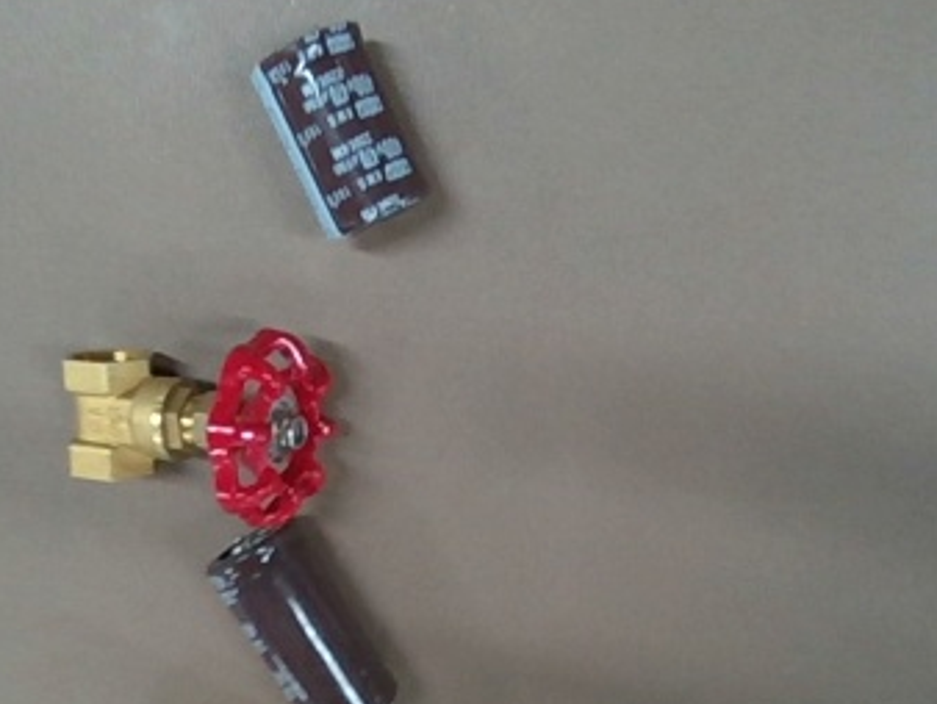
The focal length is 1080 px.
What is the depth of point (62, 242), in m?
0.307
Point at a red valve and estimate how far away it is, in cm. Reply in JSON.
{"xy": [245, 422], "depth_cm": 27.1}
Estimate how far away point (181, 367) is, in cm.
31.3
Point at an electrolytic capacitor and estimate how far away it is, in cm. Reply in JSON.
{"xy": [303, 636], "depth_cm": 30.6}
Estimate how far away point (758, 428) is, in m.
0.299
